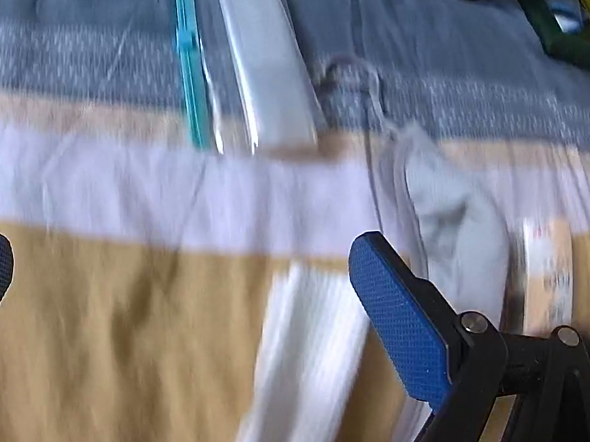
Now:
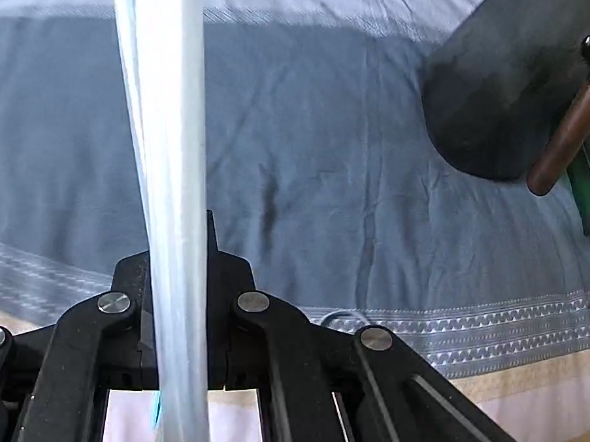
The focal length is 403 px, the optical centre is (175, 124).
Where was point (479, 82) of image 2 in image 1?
out of view
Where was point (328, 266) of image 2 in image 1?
[320, 18]
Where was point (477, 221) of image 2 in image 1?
[448, 10]
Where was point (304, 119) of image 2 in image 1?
out of view
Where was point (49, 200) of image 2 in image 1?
out of view
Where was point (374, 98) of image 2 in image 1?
out of view
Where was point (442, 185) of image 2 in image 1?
out of view
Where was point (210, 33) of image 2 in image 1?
out of view
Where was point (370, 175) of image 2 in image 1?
out of view
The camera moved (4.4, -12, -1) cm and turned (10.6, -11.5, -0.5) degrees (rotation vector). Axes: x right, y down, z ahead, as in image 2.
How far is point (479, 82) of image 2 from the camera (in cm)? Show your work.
Same point in image 1: out of view, so can't triangulate
Depth: about 24.0 cm
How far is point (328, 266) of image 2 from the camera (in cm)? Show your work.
Same point in image 1: (320, 18)
Lens distortion: too large to triangulate
Depth: about 24.5 cm
